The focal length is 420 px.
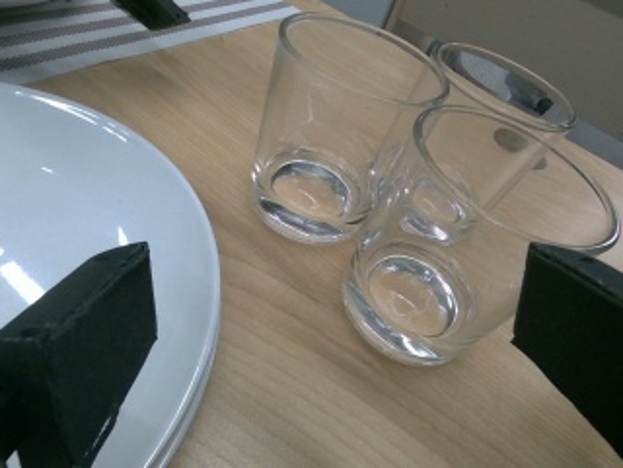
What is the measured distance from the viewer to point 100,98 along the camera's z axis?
23.8cm

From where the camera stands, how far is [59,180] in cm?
18.0

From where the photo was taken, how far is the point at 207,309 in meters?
0.144

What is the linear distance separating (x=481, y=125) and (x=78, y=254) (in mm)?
168

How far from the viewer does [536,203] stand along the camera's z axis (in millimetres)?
176

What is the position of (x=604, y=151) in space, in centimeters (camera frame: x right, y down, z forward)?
(88.4, -25.0, 129.4)

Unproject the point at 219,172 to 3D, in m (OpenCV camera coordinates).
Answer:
(-0.050, -0.033, 0.227)

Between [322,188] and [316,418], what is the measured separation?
9.4cm

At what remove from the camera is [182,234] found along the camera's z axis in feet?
0.549

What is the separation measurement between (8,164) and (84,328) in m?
0.155

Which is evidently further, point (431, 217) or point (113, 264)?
point (431, 217)

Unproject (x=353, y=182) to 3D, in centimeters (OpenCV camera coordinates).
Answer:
(1.8, -2.2, 18.4)

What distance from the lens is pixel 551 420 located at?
0.609 ft

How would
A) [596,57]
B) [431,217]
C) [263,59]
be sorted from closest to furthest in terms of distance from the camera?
[431,217], [263,59], [596,57]

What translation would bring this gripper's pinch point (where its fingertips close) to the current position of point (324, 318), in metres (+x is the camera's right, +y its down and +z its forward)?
(0.000, 0.030, 0.072)

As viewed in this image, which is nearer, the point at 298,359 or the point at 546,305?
the point at 546,305

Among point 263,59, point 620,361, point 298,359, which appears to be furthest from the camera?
point 263,59

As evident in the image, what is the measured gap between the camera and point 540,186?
0.174 meters

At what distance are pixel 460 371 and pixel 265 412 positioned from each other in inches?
3.55

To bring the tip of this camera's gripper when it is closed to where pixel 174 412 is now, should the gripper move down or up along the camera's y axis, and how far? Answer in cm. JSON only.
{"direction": "down", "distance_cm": 4.4}

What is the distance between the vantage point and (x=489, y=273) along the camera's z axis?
0.136 meters

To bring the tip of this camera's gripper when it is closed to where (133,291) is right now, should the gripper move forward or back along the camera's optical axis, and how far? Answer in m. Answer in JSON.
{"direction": "back", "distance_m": 0.034}

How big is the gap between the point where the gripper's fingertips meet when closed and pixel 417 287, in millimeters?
53

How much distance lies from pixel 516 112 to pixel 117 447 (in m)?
0.230

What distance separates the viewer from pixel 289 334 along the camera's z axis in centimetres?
17.4

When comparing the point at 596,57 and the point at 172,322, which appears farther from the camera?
the point at 596,57

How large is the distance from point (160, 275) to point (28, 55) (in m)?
0.184
